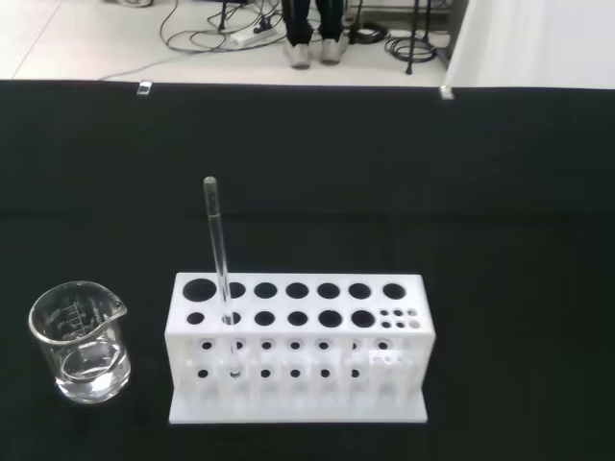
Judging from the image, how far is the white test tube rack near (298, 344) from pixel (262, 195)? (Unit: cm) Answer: 31.2 cm
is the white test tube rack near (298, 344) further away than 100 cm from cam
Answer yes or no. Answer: No
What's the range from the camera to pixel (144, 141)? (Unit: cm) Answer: 84.8 cm
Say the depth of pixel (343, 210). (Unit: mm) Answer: 753 mm
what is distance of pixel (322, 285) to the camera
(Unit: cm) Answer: 53.9 cm
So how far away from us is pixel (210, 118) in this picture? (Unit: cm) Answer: 90.4 cm
